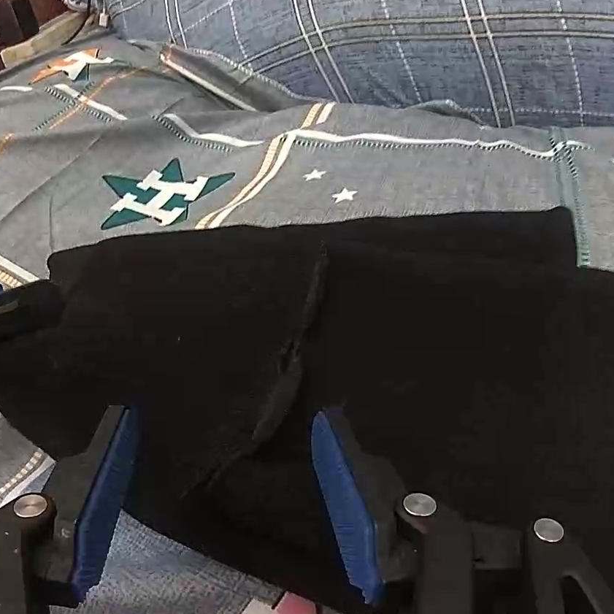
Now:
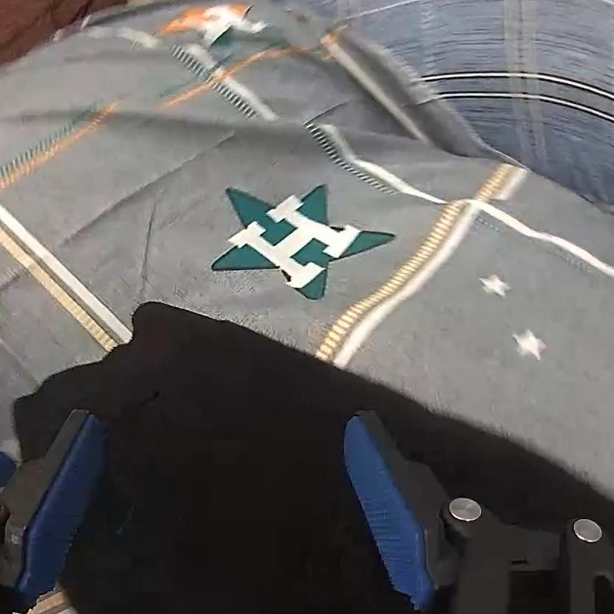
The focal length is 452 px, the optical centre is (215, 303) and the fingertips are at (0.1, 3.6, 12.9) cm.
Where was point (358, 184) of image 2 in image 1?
[203, 150]
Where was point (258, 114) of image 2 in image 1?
[117, 119]
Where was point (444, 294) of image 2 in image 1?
[275, 191]
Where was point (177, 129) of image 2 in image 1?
[58, 143]
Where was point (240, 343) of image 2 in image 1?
[127, 248]
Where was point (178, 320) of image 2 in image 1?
[81, 255]
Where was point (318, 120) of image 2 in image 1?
[164, 113]
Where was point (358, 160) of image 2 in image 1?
[200, 134]
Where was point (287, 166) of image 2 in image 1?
[145, 151]
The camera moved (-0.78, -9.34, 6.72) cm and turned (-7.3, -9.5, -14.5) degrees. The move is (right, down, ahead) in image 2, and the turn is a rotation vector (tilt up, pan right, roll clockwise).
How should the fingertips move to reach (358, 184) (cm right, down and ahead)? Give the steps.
In image 1: (203, 150)
Lens distortion: small
Without the rotation = (203, 150) rotated by (7.3, 9.5, 14.5) degrees = (328, 92)
Disparity in y = 92 - 184 = -92 px
Pixels from centre = 92 - 303 = -211 px
Depth = (focal length * move down - pixels from centre * move ahead) / disparity = (452 * (-9.34) - (-211) * 6.72) / (-92) = (-4221.68 - (-1417.92)) / (-92) = -2803.76 / (-92) = 30.5 cm
Right of the camera ~ 10.2 cm
Down from the camera ~ -8.5 cm
Offset = (right, down, depth) - fingertips = (10.2, -8.5, 30.5) - (0.1, 3.6, 12.9) = (10.1, -12.1, 17.6) cm
Between the fingers? no
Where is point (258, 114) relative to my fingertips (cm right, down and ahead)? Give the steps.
In image 1: (117, 119)
Lens distortion: too large to triangulate
Depth ~ 30.7 cm
Right of the camera ~ 3.1 cm
Down from the camera ~ -13.8 cm
Offset = (right, down, depth) - fingertips = (3.1, -13.8, 30.7) - (0.1, 3.6, 12.9) = (3.0, -17.4, 17.8) cm
Between the fingers? no
